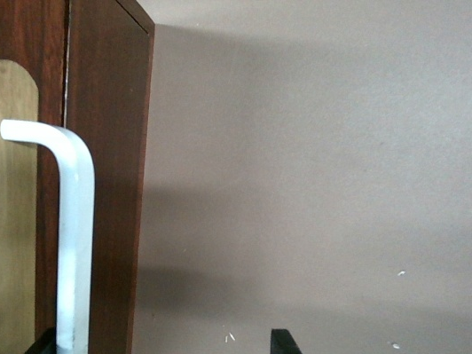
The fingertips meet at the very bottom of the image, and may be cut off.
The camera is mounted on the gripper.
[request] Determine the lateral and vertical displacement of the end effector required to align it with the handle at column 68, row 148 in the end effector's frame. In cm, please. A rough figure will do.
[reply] 3 to the left / 9 up
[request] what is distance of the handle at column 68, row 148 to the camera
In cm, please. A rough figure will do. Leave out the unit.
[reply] 12
